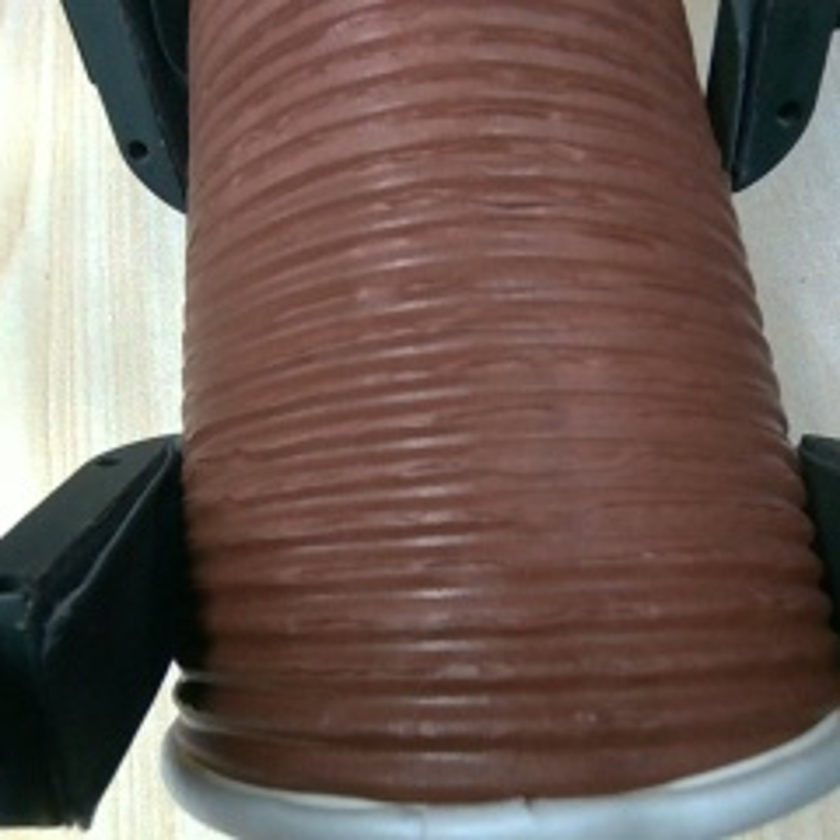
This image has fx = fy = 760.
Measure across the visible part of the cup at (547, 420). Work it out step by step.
Real size ≈ 6.3 cm
Endpoints: (187, 420), (785, 420)
Apparent size = 785 - 187 = 598 px
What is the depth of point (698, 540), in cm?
6.6
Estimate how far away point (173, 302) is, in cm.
19.4
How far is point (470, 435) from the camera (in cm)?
6.4
